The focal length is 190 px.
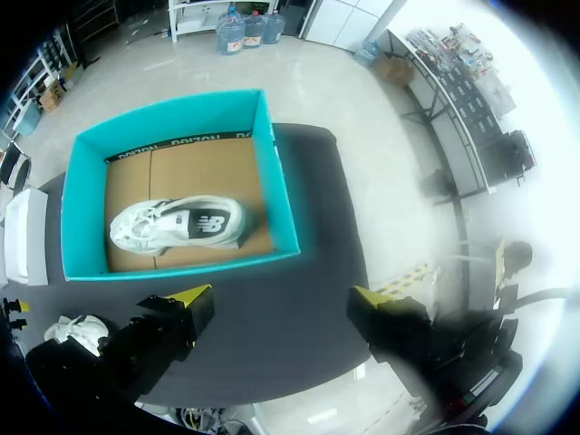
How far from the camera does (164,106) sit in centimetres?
24.5

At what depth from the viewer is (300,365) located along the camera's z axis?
35.8cm

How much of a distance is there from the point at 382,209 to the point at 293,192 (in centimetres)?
127.7

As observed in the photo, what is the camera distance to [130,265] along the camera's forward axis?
0.301 meters

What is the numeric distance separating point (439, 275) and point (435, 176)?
1.076 m

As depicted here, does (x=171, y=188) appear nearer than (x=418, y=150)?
Yes

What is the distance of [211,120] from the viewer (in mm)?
331

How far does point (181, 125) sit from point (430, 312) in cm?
240.2

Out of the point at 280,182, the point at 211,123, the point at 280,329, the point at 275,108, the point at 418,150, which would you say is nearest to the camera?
the point at 280,182

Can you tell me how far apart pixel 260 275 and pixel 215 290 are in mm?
100

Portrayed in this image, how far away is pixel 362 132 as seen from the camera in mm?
1535

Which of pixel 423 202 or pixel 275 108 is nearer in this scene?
pixel 275 108

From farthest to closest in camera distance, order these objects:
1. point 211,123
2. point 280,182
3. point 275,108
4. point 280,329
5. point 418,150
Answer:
point 418,150, point 275,108, point 280,329, point 211,123, point 280,182

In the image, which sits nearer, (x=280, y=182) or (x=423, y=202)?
(x=280, y=182)

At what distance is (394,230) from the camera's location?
1425 mm

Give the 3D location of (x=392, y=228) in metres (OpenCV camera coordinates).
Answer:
(0.912, 0.086, 1.423)

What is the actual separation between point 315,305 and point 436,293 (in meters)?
2.003

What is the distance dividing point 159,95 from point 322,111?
146.0 cm

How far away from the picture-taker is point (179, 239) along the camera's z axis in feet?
0.876

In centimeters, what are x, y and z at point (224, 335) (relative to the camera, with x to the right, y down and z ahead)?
(-12.7, 24.7, 33.6)

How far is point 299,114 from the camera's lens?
1397mm

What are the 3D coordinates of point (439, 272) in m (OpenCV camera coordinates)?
(1.687, 0.586, 1.518)

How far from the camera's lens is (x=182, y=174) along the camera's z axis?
0.368 metres
